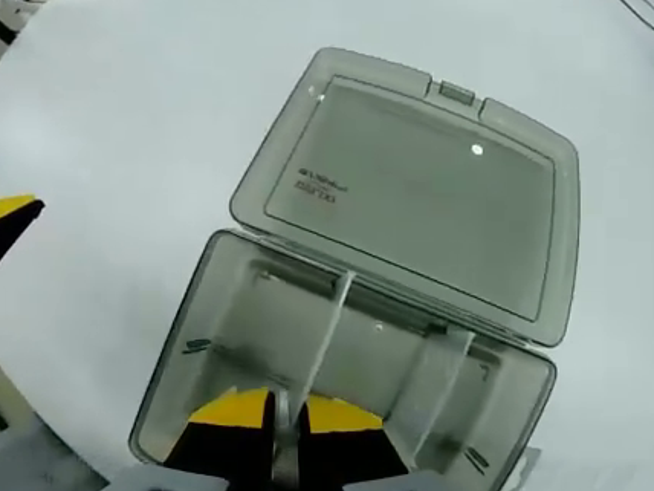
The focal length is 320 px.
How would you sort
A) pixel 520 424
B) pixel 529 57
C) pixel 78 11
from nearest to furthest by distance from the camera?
pixel 520 424 → pixel 529 57 → pixel 78 11

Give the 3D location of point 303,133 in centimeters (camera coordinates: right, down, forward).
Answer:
(-1.1, -5.6, 15.6)

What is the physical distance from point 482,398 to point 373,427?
0.326ft

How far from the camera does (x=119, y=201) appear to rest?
0.184 metres

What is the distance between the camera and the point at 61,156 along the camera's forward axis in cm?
19.9

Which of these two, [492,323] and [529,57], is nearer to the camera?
[492,323]

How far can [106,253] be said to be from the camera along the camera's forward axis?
177 mm

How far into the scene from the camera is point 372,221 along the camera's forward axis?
142 millimetres

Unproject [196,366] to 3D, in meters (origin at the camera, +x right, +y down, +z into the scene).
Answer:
(-0.068, 0.065, 0.153)

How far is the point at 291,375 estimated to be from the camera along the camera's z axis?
0.156 m

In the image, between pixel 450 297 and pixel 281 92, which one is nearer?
pixel 450 297

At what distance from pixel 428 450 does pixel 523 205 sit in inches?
5.35

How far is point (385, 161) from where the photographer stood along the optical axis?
15.1cm

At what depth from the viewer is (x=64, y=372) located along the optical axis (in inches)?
6.31

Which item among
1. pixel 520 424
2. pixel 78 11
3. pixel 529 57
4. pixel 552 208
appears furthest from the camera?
pixel 78 11

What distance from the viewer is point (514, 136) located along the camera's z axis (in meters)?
0.151

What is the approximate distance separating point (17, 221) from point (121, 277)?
0.312 ft

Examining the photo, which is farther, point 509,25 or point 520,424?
point 509,25

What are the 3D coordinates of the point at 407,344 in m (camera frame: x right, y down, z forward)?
(0.042, 0.050, 0.156)

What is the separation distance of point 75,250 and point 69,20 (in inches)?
14.82

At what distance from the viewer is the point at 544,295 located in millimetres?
129

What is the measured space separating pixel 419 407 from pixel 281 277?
0.101m

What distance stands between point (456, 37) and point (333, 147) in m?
0.156
